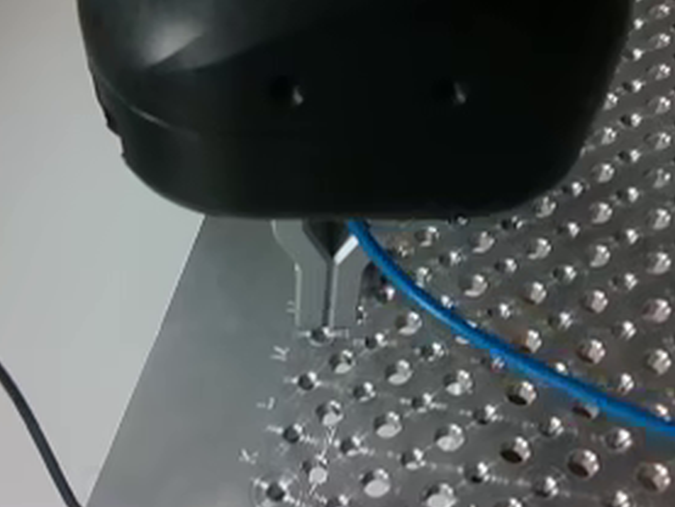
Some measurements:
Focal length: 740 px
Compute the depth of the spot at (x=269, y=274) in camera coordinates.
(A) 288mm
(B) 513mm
A
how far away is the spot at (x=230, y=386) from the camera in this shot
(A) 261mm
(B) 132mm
A
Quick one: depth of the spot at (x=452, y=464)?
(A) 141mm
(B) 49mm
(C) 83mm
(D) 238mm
D
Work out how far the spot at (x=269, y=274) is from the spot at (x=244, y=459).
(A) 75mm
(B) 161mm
A
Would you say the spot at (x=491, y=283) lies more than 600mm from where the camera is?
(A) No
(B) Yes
A
